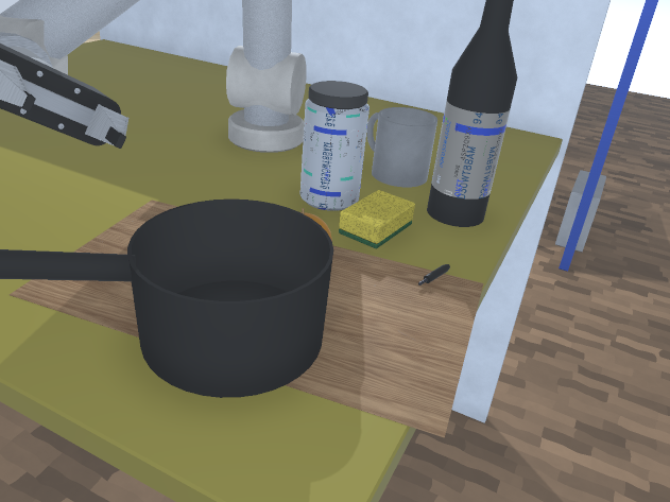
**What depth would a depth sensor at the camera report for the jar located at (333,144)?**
72.2 cm

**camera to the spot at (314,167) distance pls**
74.5 cm

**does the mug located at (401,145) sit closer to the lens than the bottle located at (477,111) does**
no

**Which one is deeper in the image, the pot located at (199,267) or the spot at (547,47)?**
the spot at (547,47)

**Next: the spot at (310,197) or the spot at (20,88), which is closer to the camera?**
the spot at (20,88)

